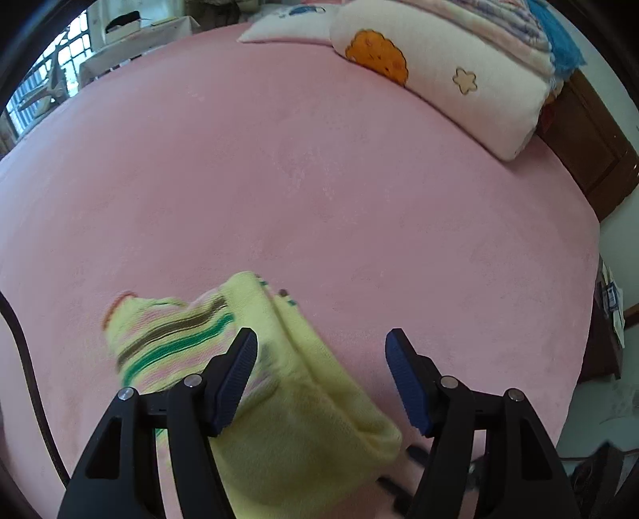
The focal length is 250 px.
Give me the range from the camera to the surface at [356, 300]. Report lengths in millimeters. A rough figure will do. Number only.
258
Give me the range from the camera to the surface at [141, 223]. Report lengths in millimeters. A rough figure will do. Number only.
250
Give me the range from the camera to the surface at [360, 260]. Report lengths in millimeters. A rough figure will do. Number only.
279
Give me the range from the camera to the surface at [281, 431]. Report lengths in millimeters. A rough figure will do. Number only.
126
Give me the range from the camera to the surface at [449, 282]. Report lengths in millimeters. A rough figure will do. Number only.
285
